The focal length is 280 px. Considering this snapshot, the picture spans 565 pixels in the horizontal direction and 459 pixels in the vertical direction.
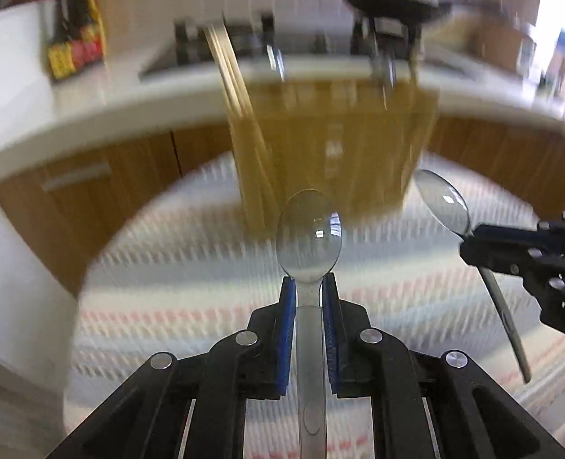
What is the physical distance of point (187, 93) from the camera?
0.978ft

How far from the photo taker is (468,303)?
226mm

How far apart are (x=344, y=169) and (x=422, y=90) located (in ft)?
0.384

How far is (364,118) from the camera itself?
195 mm

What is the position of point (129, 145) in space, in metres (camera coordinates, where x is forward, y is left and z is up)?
(0.335, 0.219, 0.113)

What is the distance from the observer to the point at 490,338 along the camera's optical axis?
198 millimetres

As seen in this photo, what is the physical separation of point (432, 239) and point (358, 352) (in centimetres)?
24.9

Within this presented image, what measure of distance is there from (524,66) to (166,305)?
1311 mm

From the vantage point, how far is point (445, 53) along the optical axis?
2.130 feet

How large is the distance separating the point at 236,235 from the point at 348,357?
0.225 metres

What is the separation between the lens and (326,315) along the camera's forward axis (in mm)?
102

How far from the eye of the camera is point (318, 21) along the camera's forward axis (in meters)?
0.727

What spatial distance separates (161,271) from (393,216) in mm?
261

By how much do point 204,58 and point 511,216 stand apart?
0.550m

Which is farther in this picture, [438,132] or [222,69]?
[438,132]

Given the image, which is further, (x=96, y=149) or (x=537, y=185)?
(x=537, y=185)

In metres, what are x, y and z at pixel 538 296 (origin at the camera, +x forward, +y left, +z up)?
(0.080, -0.111, -0.032)

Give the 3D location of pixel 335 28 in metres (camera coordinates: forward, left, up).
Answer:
(0.704, -0.156, 0.640)

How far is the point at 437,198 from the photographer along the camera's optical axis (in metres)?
0.153

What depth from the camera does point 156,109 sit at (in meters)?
0.302

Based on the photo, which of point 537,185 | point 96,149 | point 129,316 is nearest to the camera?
point 129,316

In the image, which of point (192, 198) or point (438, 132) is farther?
point (438, 132)

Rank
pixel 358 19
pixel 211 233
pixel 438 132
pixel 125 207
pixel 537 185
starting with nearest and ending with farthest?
1. pixel 211 233
2. pixel 125 207
3. pixel 438 132
4. pixel 358 19
5. pixel 537 185
